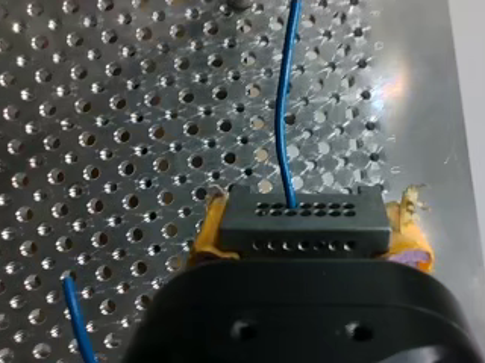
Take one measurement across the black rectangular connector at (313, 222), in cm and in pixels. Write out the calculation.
Physical size ≈ 4.3 cm
Opposite edges: (222, 222), (387, 222)
Size in the image = 387 - 222 = 165 px
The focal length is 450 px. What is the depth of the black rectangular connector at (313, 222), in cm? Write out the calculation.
Depth = focal length · physical size / size in the image = 450 · 4.3 / 165 = 11.7 cm
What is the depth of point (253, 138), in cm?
27.9
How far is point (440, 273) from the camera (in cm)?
28.8
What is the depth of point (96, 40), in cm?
27.2
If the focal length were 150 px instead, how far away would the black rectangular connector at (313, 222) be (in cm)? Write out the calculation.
Depth = focal length · physical size / size in the image = 150 · 4.3 / 165 = 3.9 cm
